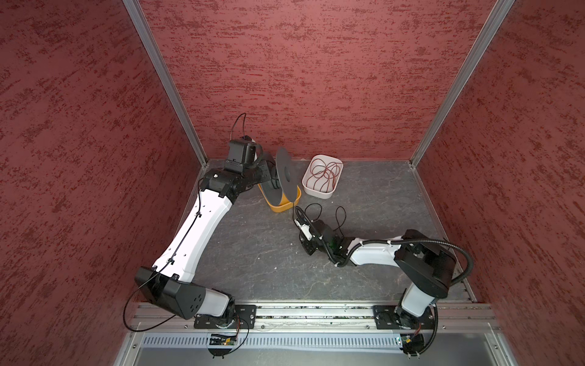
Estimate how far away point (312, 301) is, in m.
0.803
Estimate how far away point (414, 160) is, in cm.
124.0
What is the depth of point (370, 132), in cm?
111.5
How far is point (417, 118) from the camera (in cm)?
105.7
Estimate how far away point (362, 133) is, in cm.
111.5
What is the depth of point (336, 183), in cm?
106.2
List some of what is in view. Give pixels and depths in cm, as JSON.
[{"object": "red thin cable", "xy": [324, 173], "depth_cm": 117.5}, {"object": "white plastic tray", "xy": [322, 172], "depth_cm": 117.9}]
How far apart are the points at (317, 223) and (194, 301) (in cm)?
40.5
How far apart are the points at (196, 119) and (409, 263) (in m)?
1.062
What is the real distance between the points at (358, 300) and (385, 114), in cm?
80.8
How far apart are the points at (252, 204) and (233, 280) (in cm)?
34.3
